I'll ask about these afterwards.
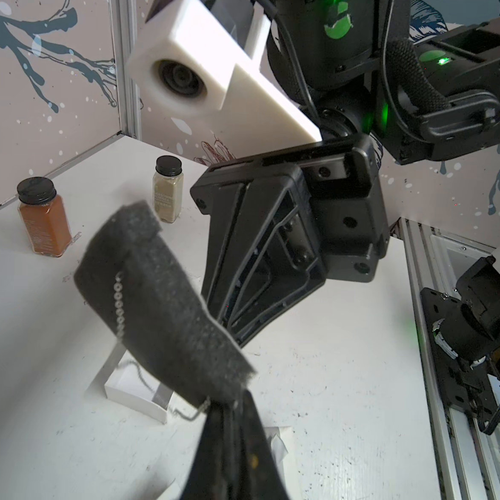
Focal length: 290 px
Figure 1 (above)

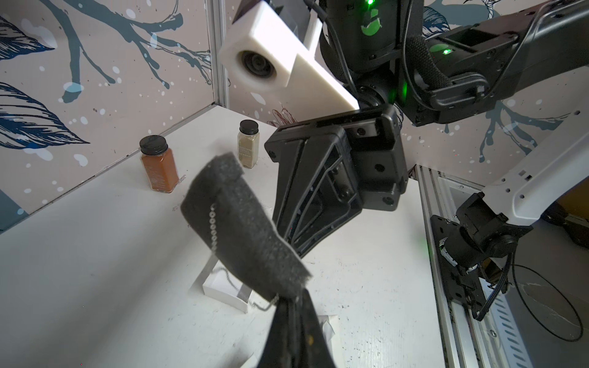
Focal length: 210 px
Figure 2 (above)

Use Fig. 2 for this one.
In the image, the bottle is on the left.
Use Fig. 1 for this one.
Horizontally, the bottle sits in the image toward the left.
